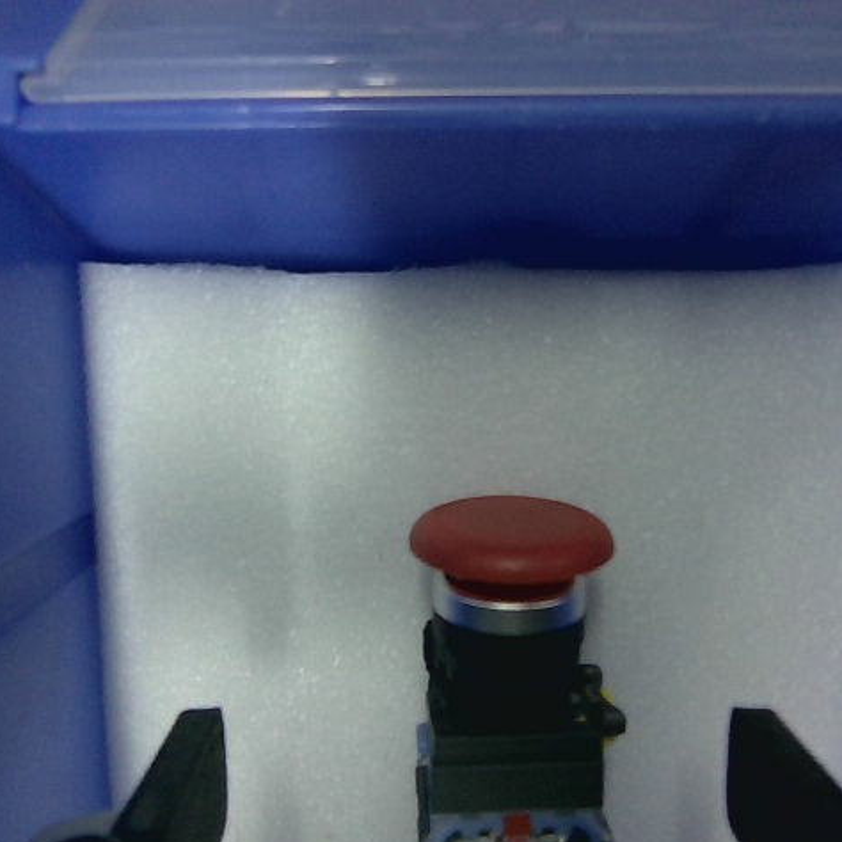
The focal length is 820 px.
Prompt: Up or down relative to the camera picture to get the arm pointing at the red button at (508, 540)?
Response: up

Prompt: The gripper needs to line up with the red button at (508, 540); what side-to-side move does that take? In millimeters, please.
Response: right: 4 millimeters

